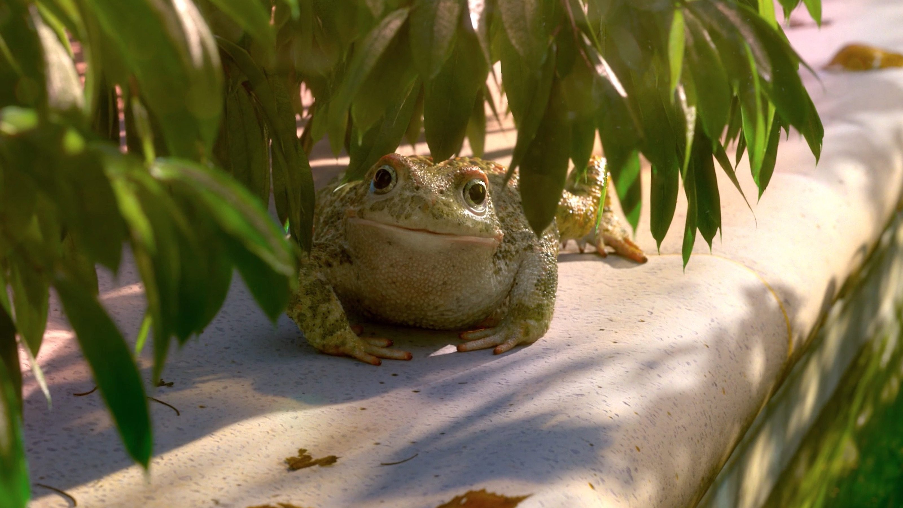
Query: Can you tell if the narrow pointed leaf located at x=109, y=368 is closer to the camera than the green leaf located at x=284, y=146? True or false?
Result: True
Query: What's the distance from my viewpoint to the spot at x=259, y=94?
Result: 29.5 centimeters
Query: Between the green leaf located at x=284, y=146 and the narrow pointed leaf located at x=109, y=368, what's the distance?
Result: 10.7 centimeters
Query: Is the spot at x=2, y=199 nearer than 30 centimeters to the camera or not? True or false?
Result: True
